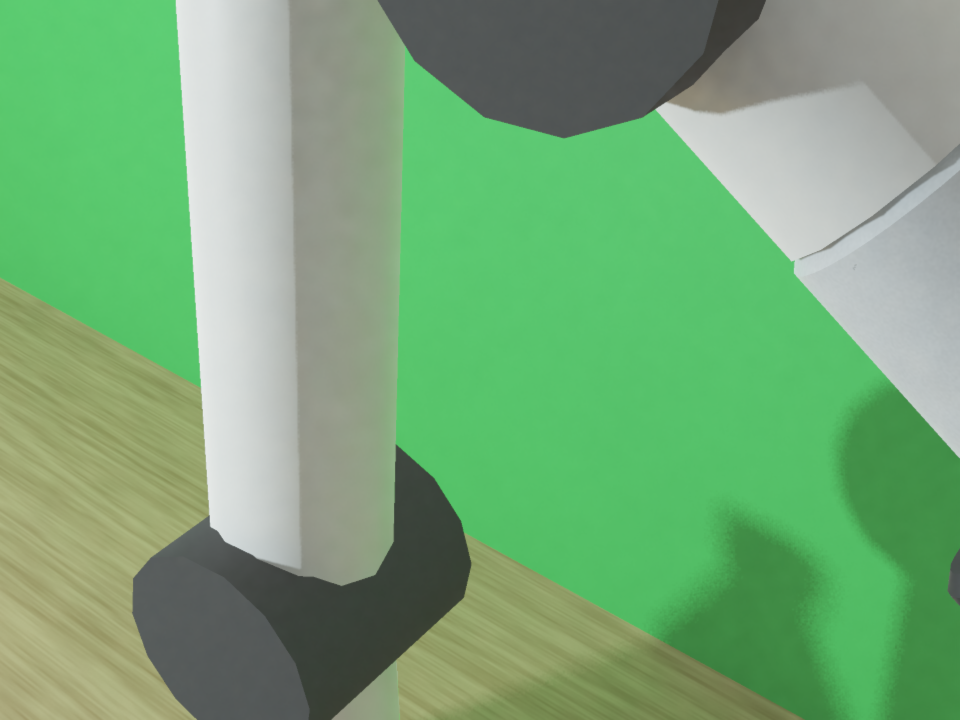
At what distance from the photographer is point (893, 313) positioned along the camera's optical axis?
0.263 meters

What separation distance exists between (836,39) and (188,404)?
0.744m

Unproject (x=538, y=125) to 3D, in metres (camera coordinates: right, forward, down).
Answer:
(0.010, 0.263, -0.040)

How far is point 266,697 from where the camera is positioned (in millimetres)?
465

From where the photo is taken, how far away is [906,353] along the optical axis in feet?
0.876

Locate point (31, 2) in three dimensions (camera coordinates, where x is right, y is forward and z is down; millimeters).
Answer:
(-265, 911, -211)

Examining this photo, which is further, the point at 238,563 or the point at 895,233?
the point at 238,563

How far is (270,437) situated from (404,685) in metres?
0.340

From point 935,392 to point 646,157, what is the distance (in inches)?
15.07

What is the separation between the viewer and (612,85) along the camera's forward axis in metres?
0.250

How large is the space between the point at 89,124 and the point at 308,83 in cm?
59.3

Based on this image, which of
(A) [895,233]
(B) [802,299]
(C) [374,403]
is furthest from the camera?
(B) [802,299]

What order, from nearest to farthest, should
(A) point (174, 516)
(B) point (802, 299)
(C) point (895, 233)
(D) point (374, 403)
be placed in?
(C) point (895, 233) < (D) point (374, 403) < (B) point (802, 299) < (A) point (174, 516)

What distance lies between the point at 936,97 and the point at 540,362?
49.4cm

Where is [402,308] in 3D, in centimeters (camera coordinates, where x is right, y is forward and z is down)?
(-4.0, 79.3, -2.7)

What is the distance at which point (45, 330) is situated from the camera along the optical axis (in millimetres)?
1026

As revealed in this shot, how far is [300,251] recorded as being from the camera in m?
0.394

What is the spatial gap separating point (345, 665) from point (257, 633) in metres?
0.030

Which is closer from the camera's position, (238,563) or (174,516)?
(238,563)

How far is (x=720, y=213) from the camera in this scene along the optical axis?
627mm

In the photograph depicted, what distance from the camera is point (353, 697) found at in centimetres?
47.8

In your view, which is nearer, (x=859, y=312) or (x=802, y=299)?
(x=859, y=312)

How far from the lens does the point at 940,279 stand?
10.02 inches
